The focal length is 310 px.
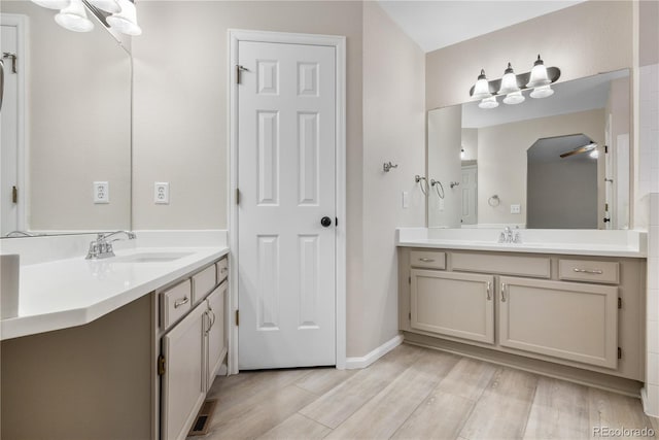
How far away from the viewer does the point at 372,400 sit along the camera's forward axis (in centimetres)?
166

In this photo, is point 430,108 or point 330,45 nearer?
point 330,45

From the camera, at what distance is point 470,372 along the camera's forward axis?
77.9 inches

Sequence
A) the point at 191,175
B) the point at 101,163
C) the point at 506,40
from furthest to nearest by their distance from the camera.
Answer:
the point at 506,40
the point at 191,175
the point at 101,163

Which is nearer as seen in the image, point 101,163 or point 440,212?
point 101,163

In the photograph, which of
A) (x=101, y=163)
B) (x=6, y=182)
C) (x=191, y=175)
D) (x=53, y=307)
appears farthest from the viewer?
(x=191, y=175)

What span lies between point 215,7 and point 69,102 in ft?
3.40

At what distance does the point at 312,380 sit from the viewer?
186 centimetres

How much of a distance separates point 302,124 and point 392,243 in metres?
1.09

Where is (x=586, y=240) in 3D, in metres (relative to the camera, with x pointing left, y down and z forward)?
(-1.73, 0.14, 2.12)

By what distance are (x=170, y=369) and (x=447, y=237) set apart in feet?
7.35

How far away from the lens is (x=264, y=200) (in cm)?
195

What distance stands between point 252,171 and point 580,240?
7.32 ft

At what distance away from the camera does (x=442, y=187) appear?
8.80 ft

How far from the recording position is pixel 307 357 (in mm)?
1990

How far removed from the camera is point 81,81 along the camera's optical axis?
1464mm

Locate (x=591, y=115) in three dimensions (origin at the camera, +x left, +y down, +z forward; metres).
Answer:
(-1.77, -0.70, 2.12)

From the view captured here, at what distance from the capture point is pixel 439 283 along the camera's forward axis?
2.28 metres

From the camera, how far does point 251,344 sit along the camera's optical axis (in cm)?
195

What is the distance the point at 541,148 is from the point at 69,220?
115 inches

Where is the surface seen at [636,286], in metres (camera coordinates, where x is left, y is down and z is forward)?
(-1.63, 0.35, 1.66)

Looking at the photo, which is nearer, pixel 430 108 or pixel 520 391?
pixel 520 391

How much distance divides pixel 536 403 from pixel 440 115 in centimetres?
214
